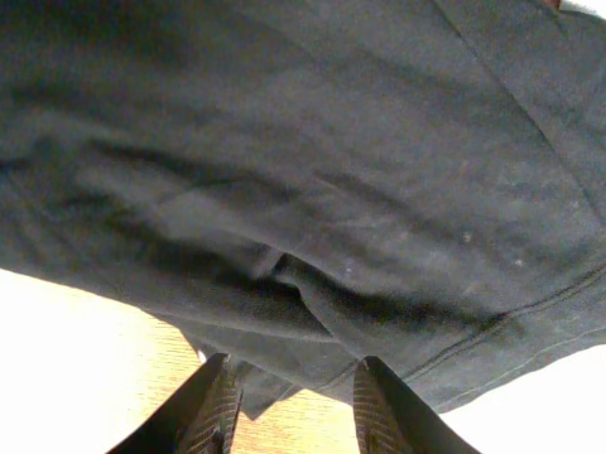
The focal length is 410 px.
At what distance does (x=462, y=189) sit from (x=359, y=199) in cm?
4.4

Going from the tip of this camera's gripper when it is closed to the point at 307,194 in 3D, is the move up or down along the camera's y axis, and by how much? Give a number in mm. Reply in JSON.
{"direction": "up", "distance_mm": 49}

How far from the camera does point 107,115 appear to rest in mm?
187

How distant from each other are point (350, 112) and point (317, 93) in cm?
1.6

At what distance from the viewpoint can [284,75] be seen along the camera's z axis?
0.565 ft

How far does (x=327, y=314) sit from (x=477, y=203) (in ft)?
0.278

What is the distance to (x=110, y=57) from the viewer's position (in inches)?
7.05

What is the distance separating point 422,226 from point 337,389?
0.315 ft

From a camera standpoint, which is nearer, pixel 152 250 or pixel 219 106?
pixel 219 106

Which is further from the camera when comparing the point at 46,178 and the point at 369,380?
the point at 46,178

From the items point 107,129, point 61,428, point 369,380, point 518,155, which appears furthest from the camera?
point 61,428

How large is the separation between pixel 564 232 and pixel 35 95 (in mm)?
245

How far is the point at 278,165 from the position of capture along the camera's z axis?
0.184m

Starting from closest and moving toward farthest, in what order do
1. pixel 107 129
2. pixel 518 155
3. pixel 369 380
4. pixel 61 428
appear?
pixel 369 380 → pixel 518 155 → pixel 107 129 → pixel 61 428

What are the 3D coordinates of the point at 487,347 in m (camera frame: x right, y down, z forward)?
(0.088, 0.057, 0.196)

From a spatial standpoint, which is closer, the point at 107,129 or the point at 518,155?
the point at 518,155

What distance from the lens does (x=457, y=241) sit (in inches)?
7.18

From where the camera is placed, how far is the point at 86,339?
0.744 feet

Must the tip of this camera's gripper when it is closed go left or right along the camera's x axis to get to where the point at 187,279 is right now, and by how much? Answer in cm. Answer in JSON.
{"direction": "left", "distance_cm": 5.4}

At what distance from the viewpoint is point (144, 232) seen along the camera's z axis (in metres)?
0.201

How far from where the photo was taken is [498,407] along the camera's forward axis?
206 mm

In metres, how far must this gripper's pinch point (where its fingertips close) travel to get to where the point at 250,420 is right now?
0.155

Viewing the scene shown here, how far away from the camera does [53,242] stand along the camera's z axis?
205 mm

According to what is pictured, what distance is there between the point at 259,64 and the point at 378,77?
5.0cm

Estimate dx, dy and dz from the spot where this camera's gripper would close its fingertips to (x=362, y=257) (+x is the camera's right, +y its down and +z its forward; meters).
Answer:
(0.030, -0.020, 0.095)

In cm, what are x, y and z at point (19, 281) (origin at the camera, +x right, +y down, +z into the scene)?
(-15.7, 3.0, 22.2)

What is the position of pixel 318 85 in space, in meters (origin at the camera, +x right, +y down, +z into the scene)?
(0.007, -0.060, 0.172)
